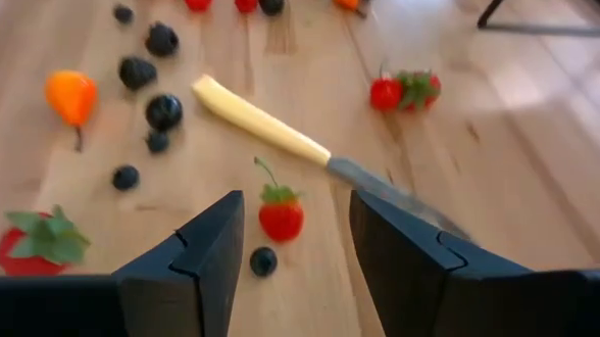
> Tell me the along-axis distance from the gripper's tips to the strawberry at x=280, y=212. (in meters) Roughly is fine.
The strawberry at x=280, y=212 is 0.07 m ahead.
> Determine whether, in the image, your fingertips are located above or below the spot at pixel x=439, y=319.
The fingertips appear above the spot at pixel x=439, y=319 in the image.
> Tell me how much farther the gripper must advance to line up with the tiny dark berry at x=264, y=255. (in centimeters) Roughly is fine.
Looks like 5 cm.
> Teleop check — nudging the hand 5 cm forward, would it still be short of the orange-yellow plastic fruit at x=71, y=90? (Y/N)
Y
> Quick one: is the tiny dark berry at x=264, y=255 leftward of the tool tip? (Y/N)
Y
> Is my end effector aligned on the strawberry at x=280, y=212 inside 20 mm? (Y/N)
N
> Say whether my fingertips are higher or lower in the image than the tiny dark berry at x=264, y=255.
The fingertips are higher in the image.
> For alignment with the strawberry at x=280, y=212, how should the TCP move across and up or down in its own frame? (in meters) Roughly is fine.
Move 0.01 m left and 0.04 m down.
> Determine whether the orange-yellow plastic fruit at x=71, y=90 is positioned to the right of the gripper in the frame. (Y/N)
N
